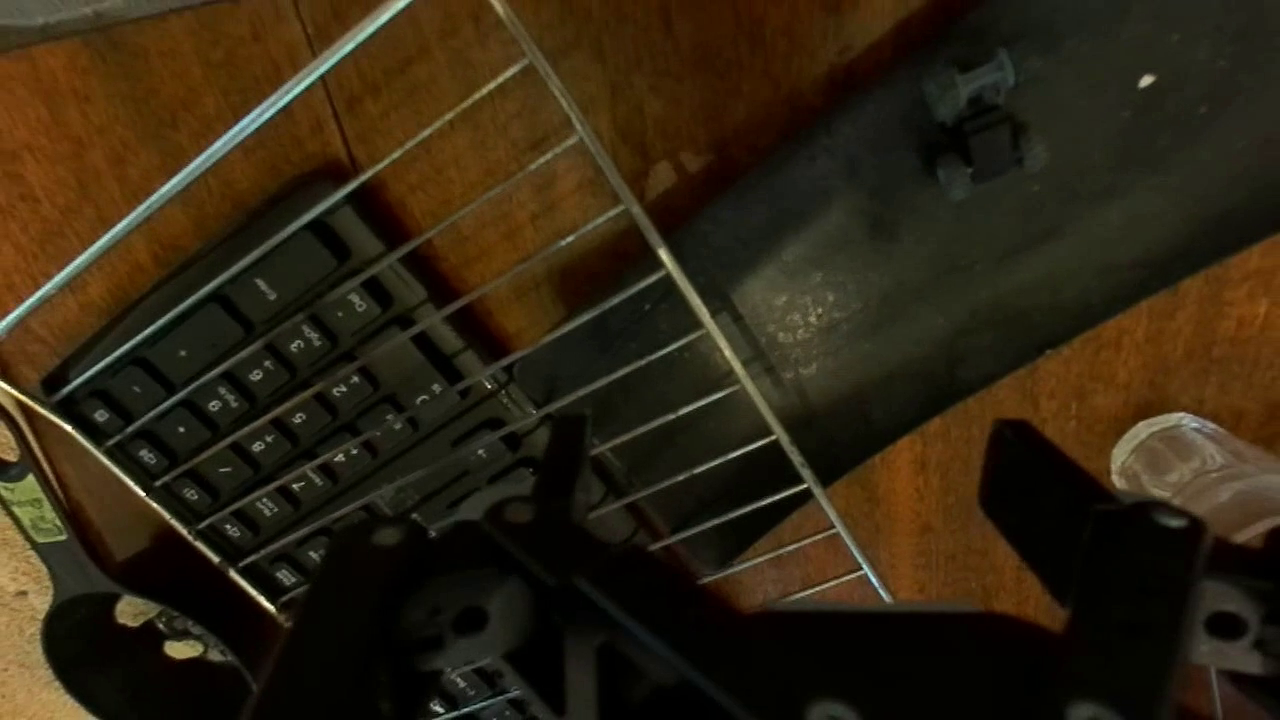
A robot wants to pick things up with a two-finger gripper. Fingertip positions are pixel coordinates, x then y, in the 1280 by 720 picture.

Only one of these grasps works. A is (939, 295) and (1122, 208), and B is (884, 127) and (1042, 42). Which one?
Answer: B

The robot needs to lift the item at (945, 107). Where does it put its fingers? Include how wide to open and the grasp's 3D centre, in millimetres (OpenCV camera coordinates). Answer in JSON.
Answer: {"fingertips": [[898, 133], [1037, 70]], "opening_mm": 36, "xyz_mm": [83, -68, 190]}

